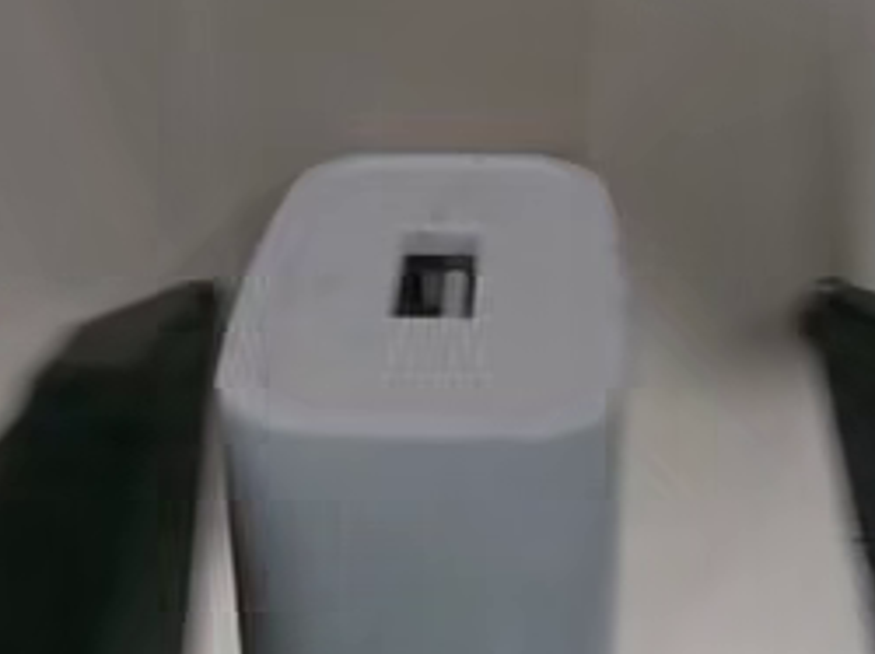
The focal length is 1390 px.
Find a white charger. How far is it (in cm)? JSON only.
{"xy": [425, 568], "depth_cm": 8.1}
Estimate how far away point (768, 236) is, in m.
0.104
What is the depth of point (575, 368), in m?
0.082
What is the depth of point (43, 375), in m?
0.083
